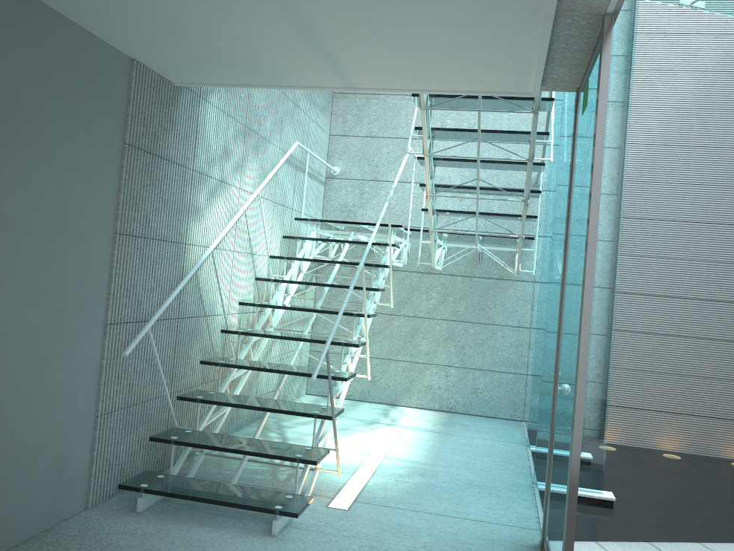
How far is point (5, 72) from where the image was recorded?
222 cm

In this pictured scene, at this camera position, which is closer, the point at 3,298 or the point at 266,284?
the point at 3,298

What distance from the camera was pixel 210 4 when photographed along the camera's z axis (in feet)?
7.35

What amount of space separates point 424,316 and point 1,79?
4228 mm

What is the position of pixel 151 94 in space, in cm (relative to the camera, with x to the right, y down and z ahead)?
(-102, -85, 309)

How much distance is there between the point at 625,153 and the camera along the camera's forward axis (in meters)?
3.82

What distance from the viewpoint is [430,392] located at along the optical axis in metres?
5.89

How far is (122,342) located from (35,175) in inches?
36.8

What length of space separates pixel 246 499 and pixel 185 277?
3.83 ft

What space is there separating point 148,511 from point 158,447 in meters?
0.56

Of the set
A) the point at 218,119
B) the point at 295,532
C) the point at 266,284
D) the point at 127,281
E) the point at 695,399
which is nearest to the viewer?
the point at 295,532

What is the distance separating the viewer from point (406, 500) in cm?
340

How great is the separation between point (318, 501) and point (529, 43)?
7.56 ft

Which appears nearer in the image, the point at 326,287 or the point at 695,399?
the point at 326,287

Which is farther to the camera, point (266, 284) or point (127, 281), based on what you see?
point (266, 284)

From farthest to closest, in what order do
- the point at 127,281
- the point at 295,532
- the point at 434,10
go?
the point at 127,281 > the point at 295,532 > the point at 434,10

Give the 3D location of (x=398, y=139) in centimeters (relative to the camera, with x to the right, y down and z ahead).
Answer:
(29, -124, 600)

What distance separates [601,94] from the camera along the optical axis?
6.97ft

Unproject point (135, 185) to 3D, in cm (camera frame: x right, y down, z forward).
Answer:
(-107, -42, 303)

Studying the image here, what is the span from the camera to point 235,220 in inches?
155

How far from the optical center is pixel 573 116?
3.12 m

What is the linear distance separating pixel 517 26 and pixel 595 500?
2.74 meters

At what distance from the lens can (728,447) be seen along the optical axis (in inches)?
207
